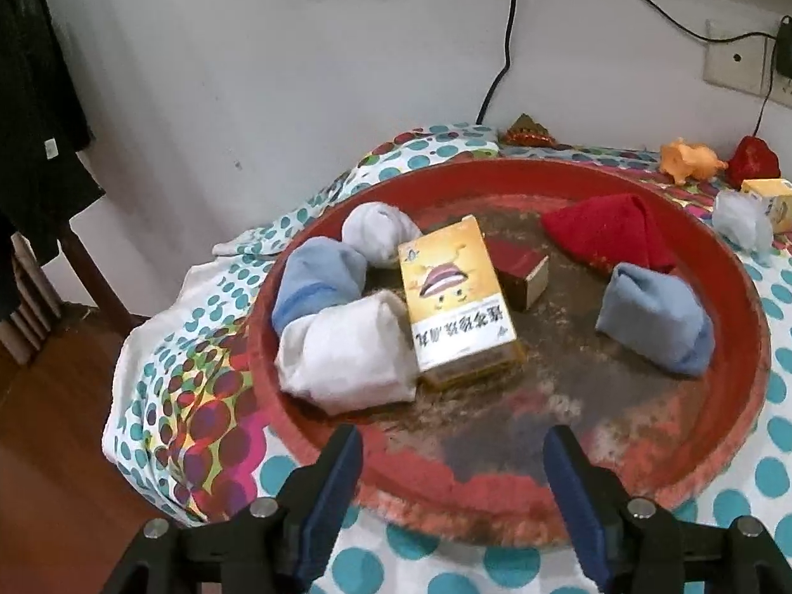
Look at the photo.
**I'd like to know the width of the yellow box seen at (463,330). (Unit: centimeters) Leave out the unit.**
4.9

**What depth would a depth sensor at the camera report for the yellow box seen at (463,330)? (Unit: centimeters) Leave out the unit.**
19.1

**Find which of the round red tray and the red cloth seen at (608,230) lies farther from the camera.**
red cloth

